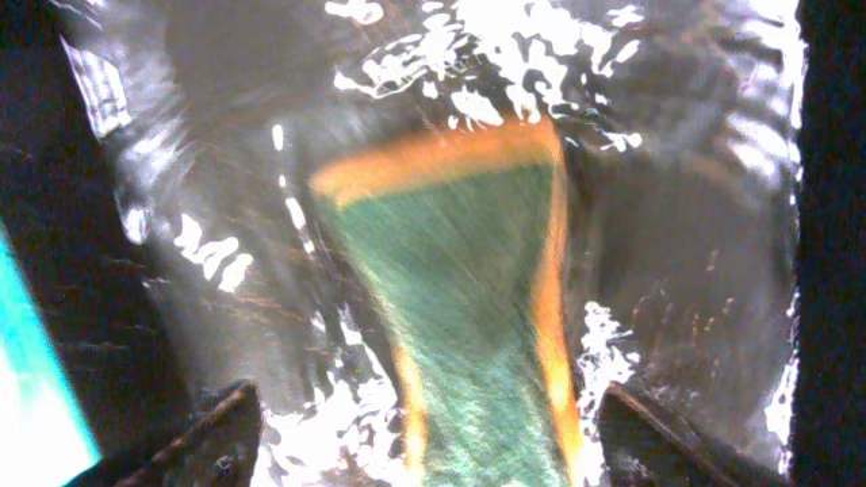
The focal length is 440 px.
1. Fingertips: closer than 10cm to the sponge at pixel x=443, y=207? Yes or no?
Yes
